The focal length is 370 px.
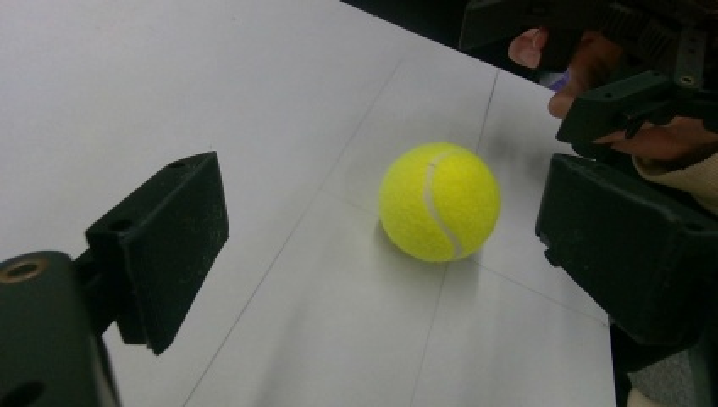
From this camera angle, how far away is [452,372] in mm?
188

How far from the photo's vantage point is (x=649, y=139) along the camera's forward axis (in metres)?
0.250

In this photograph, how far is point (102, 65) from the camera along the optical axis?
25.8cm

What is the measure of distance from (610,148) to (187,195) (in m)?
0.294

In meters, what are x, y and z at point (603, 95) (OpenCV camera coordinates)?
(0.097, -0.042, 0.144)

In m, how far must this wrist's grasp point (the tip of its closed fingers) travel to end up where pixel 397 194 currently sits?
0.084

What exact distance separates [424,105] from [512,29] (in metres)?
0.117

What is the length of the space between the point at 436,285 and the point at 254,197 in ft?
0.395

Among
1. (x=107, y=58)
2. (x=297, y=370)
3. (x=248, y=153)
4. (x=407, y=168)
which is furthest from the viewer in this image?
(x=107, y=58)

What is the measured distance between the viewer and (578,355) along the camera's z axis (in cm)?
21.1

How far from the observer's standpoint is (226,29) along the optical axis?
31.8 cm

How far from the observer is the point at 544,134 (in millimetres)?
338

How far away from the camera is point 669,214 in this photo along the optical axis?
0.064 m

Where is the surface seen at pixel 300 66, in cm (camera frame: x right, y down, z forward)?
(-5.0, -11.6, 31.3)

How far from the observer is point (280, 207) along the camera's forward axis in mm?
223

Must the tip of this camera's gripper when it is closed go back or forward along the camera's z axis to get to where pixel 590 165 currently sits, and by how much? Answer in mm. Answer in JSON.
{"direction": "back", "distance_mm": 23}

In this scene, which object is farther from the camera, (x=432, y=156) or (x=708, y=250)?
(x=432, y=156)

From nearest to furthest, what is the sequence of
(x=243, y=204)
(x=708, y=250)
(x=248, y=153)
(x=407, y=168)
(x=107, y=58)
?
(x=708, y=250)
(x=407, y=168)
(x=243, y=204)
(x=248, y=153)
(x=107, y=58)

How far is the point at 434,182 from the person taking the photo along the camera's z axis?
18.0 centimetres

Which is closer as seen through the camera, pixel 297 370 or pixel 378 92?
pixel 297 370

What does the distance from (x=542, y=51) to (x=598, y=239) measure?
0.613 ft

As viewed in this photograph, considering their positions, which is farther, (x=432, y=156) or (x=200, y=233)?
(x=432, y=156)

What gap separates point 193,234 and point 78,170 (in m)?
0.178

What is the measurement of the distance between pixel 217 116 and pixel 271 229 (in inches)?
3.94

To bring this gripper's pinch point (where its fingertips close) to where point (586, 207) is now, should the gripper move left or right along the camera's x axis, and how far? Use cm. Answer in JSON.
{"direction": "right", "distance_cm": 4.6}

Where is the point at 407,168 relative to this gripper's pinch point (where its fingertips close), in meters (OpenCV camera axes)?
(0.021, -0.013, 0.084)

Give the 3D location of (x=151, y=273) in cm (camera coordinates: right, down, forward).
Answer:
(-3.6, 1.2, 6.4)
